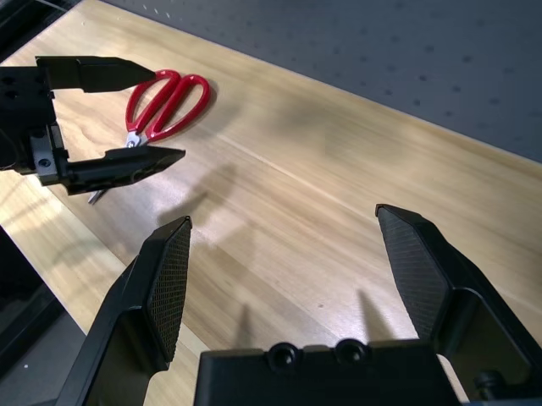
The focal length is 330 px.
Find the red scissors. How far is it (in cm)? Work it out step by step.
Location: (170, 96)
Opposite edges: (127, 130), (201, 77)
Span in pixels = √((201 − 127)² + (130 − 77)²) = 91 px
Real span ≈ 8.8 cm
Distance from the camera = focal length × real span ÷ span in pixels = 330 × 8.8 ÷ 91 = 31.9 cm
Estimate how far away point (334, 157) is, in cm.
27.2
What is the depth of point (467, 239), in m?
0.223
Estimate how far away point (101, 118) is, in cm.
33.8
